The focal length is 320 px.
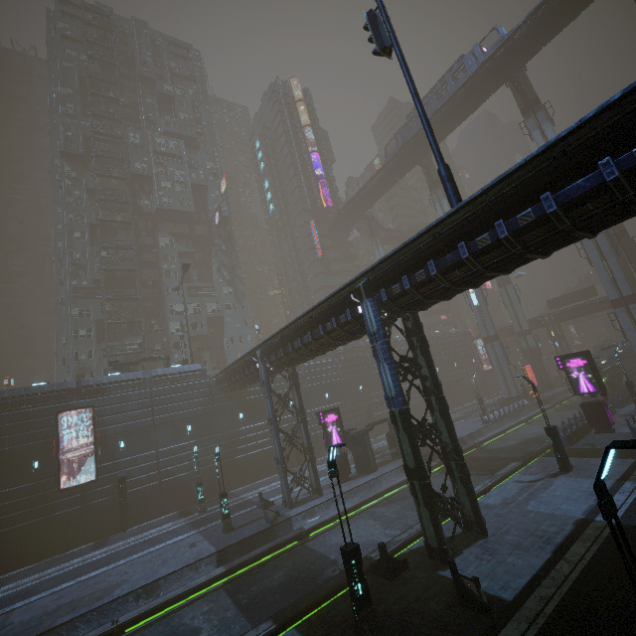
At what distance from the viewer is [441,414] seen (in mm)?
15047

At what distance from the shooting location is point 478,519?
13.8 meters

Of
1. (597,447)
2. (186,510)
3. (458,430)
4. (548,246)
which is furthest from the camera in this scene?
(458,430)

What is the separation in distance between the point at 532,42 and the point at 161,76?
64.6 metres

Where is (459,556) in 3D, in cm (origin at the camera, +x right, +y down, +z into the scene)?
(567, 954, 1274)

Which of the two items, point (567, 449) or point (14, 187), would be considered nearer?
point (567, 449)

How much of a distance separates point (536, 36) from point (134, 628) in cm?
6206

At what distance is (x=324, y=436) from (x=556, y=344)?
165ft

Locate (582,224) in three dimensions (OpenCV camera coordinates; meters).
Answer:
(7.35, -2.60, 8.82)

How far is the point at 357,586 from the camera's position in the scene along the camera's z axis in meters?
10.1

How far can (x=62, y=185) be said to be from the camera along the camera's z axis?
159 ft

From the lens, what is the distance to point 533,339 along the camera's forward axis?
5222 cm

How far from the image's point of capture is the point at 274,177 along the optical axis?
7306 centimetres

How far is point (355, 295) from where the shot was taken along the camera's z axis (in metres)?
17.5

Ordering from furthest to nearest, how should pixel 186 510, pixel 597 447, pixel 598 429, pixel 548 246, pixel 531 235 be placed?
pixel 186 510
pixel 598 429
pixel 597 447
pixel 548 246
pixel 531 235

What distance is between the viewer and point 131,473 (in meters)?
29.6

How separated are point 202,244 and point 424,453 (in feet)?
166

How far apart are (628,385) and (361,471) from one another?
2465cm

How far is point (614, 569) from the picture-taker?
10078 millimetres

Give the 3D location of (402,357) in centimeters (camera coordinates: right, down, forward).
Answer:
(389, 180, 1456)

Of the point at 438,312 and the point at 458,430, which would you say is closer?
the point at 458,430

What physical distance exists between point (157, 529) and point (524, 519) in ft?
87.9
